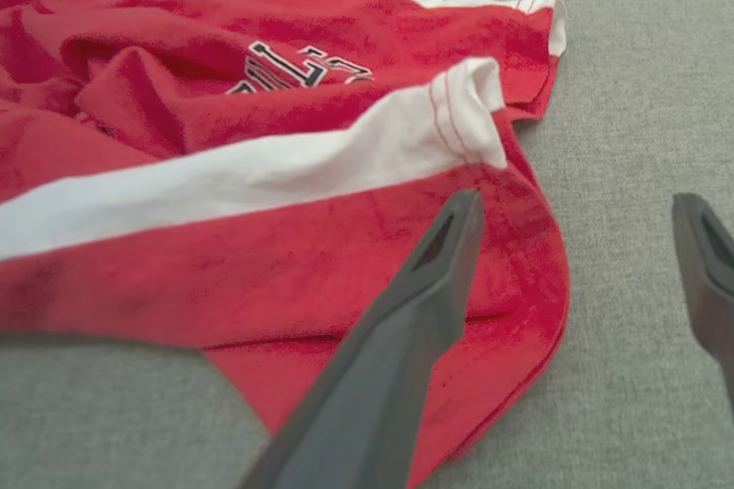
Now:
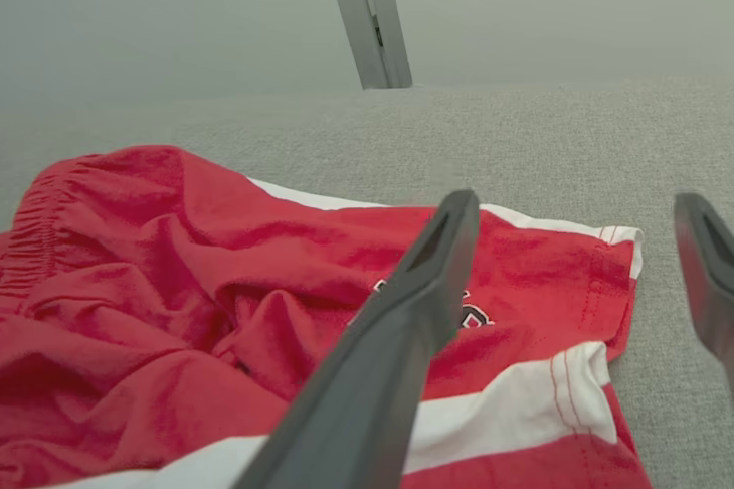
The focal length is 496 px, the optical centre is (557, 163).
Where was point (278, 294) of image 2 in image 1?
[133, 51]
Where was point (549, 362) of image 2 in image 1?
[429, 85]
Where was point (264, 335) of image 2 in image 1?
[117, 88]
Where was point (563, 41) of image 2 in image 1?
out of view
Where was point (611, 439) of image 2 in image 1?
[501, 164]
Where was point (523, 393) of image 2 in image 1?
[403, 122]
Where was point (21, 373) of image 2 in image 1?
out of view
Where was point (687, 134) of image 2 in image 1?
out of view
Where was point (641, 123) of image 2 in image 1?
out of view
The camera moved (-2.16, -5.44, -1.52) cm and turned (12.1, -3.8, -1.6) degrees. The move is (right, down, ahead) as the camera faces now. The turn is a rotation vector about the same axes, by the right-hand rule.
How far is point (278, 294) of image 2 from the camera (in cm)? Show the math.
In image 1: (133, 51)
Lens distortion: too large to triangulate
Depth ~ 18.2 cm
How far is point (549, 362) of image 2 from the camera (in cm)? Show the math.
In image 1: (429, 85)
Lens distortion: small
Without the rotation = (429, 85) rotated by (-12.1, 3.8, 1.6) degrees = (466, 188)
Disparity in y = 188 - 362 = -174 px
Pixels from centre = 188 - 163 = 25 px
Depth = (focal length * move down - pixels from centre * move ahead) / disparity = (496 * (-5.44) - 25 * (-1.52)) / (-174) = (-2698.24 - (-38)) / (-174) = -2660.24 / (-174) = 15.3 cm
